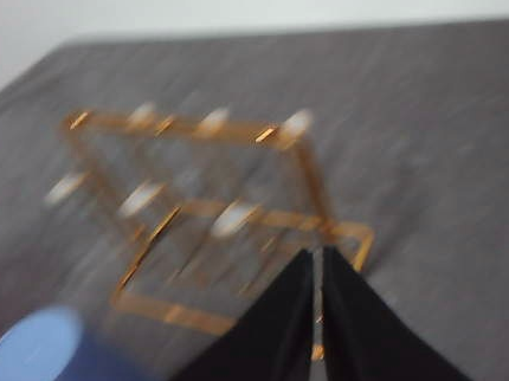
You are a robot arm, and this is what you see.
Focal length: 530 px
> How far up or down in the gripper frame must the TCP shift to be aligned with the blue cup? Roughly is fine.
Down: 147 mm.
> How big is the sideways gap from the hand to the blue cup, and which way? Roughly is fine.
Left: 144 mm.
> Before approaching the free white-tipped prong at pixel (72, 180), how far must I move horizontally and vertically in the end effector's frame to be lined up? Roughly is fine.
Left: 193 mm; down: 114 mm.
